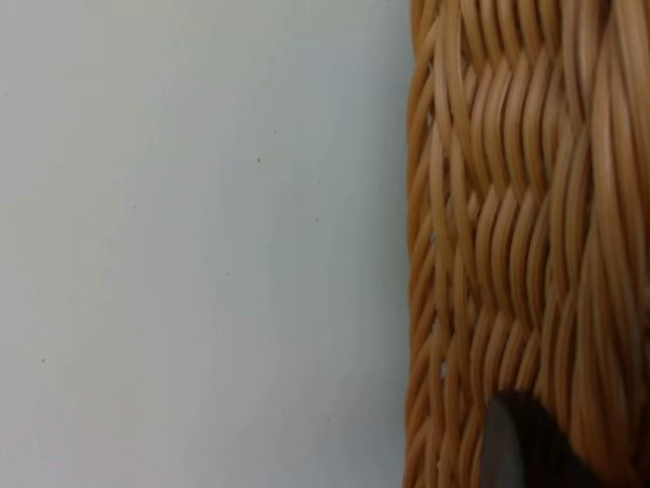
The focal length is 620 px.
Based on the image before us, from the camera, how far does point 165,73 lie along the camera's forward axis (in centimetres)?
22.5

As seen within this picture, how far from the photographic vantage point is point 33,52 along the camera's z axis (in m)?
0.200

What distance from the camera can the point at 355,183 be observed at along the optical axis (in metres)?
0.280

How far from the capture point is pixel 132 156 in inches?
8.69

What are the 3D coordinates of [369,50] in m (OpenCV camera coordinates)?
(0.018, -0.091, 0.278)

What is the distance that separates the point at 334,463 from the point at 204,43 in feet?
0.619

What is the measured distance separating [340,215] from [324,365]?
0.068m

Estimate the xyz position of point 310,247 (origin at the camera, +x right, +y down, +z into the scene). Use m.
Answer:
(-0.008, -0.003, 0.269)

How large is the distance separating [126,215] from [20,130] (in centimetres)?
4.2

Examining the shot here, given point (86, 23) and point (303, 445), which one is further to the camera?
point (303, 445)

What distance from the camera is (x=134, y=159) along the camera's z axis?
8.71 inches

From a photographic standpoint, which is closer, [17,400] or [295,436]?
[17,400]

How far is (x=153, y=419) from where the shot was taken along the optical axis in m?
0.234

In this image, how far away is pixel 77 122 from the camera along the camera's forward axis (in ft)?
0.687

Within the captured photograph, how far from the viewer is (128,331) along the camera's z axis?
0.225 metres

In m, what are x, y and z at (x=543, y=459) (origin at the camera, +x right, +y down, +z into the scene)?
(0.030, 0.029, 0.089)

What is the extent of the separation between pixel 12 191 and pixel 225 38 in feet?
0.313

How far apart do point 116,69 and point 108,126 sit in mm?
20

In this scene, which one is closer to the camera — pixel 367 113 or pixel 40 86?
pixel 40 86

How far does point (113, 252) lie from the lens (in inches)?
8.65

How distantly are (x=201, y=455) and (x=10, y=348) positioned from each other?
0.084 m
